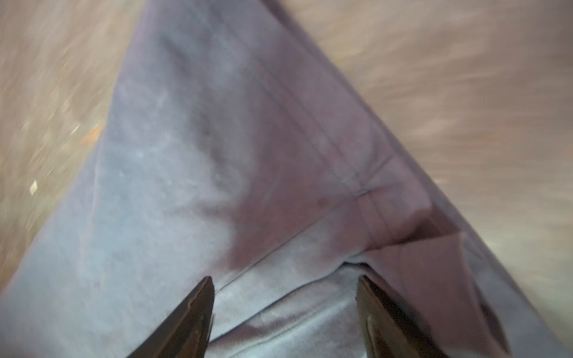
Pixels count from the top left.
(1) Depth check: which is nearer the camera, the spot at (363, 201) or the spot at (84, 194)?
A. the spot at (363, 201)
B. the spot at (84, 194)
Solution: A.
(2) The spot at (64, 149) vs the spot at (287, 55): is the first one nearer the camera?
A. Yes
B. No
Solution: B.
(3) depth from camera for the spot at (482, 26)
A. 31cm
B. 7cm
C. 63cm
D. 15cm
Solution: B.
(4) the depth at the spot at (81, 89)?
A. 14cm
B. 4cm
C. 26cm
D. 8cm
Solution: A.
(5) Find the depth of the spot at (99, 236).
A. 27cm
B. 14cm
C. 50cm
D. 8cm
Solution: B.
